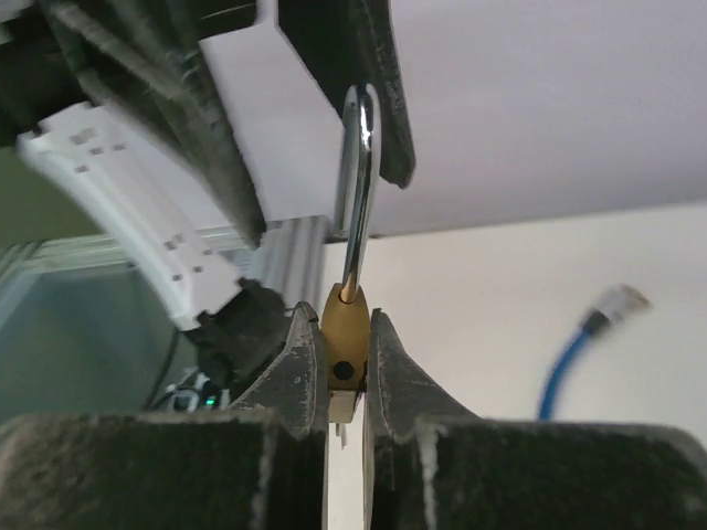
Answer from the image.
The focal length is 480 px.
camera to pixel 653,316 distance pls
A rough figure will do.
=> Approx. 0.51 metres
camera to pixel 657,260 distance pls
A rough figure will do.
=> Approx. 0.57 metres
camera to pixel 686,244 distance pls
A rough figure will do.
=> Approx. 0.58 metres
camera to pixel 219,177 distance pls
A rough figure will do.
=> Approx. 0.11 metres
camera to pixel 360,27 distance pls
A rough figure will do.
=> Approx. 0.12 metres
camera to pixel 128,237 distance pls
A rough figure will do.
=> Approx. 0.38 metres
